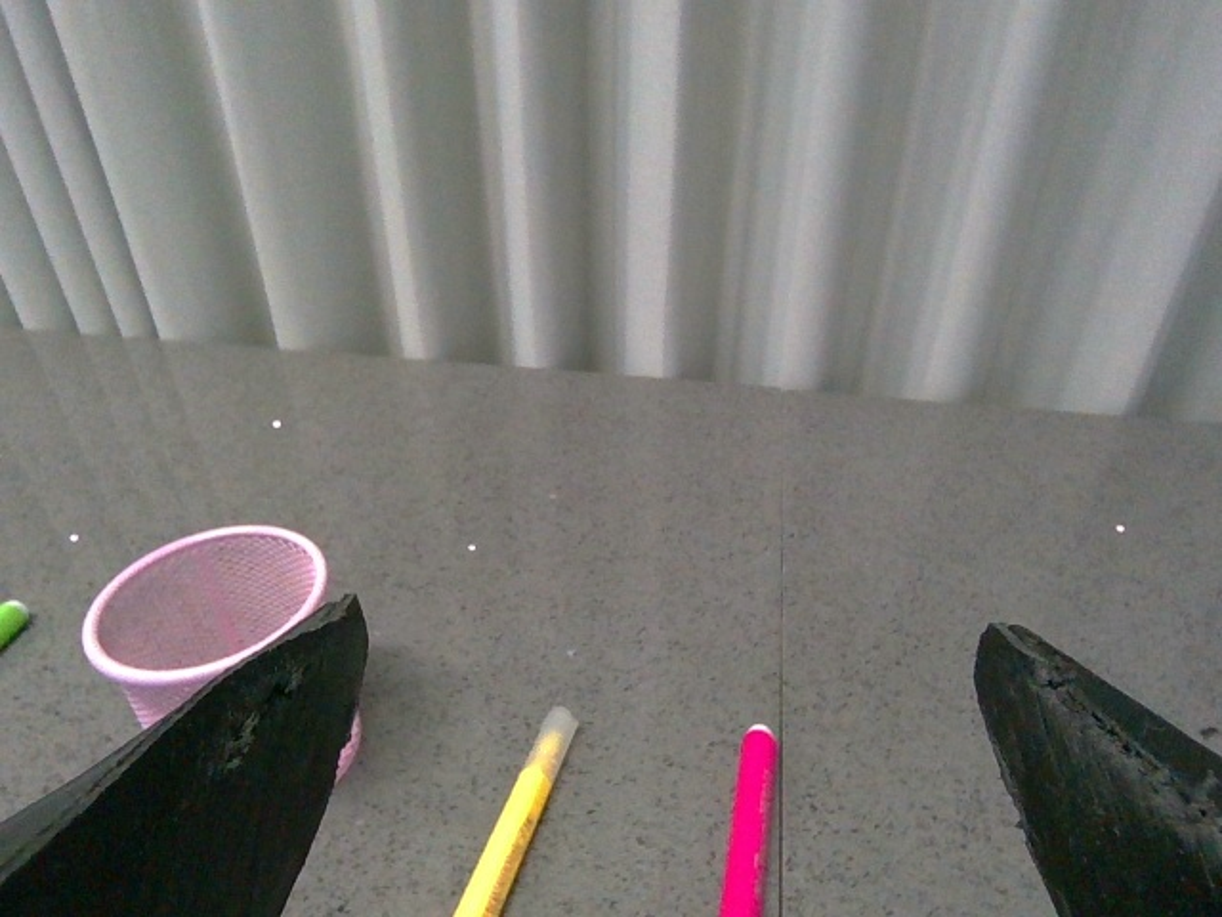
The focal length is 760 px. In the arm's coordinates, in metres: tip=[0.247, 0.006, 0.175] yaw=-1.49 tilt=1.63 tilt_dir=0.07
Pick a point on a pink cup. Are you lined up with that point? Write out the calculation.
Pink cup: at (201, 602)
Going straight down, the gripper lands: below the image
Error right in the image ≈ -0.193 m
Error up in the image ≈ 0.194 m
Image right, in the arm's axes = (cos(yaw), sin(yaw)) = (cos(-1.49), sin(-1.49)) = (0.081, -0.997)
Image up, in the arm's axes = (-sin(yaw), cos(yaw)) = (0.997, 0.081)
Move = error right · image right + error up · image up = -0.193 · (0.081, -0.997) + 0.194 · (0.997, 0.081) = (0.178, 0.208) m
New position = tip + move = (0.247, 0.006) + (0.178, 0.208) = (0.425, 0.214) m
Length of the move = √(0.178² + 0.208²) = 0.274 m
Lined up (within 0.02 m)? 0.274 ≥ 0.02, so no
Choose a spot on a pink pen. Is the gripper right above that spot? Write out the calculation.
Pink pen: at (745, 887)
Going straight down, the gripper lands: below the image
Error right in the image ≈ 0.038 m
Error up in the image ≈ 0.107 m
Image right, in the arm's axes = (cos(yaw), sin(yaw)) = (cos(-1.49), sin(-1.49)) = (0.081, -0.997)
Image up, in the arm's axes = (-sin(yaw), cos(yaw)) = (0.997, 0.081)
Move = error right · image right + error up · image up = 0.038 · (0.081, -0.997) + 0.107 · (0.997, 0.081) = (0.110, -0.029) m
New position = tip + move = (0.247, 0.006) + (0.110, -0.029) = (0.357, -0.023) m
Length of the move = √(0.110² + (-0.029)²) = 0.114 m
Lined up (within 0.02 m)? 0.114 ≥ 0.02, so no
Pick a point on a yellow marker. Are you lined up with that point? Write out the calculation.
Yellow marker: at (503, 854)
Going straight down, the gripper lands: below the image
Error right in the image ≈ -0.056 m
Error up in the image ≈ 0.118 m
Image right, in the arm's axes = (cos(yaw), sin(yaw)) = (cos(-1.49), sin(-1.49)) = (0.081, -0.997)
Image up, in the arm's axes = (-sin(yaw), cos(yaw)) = (0.997, 0.081)
Move = error right · image right + error up · image up = -0.056 · (0.081, -0.997) + 0.118 · (0.997, 0.081) = (0.113, 0.065) m
New position = tip + move = (0.247, 0.006) + (0.113, 0.065) = (0.360, 0.071) m
Length of the move = √(0.113² + 0.065²) = 0.130 m
Lined up (within 0.02 m)? 0.130 ≥ 0.02, so no
